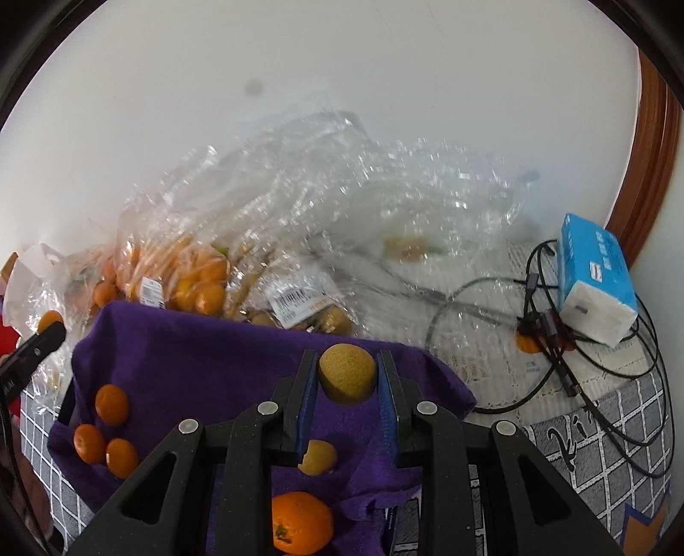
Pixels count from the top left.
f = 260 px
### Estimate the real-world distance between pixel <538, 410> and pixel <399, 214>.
7.6 inches.

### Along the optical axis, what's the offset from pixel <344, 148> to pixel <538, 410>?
-2.2 inches.

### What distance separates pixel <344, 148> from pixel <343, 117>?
1.5 inches.

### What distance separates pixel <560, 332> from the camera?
7.2 inches.

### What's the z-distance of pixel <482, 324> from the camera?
8.0 inches.

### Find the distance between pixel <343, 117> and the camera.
8.1 inches.

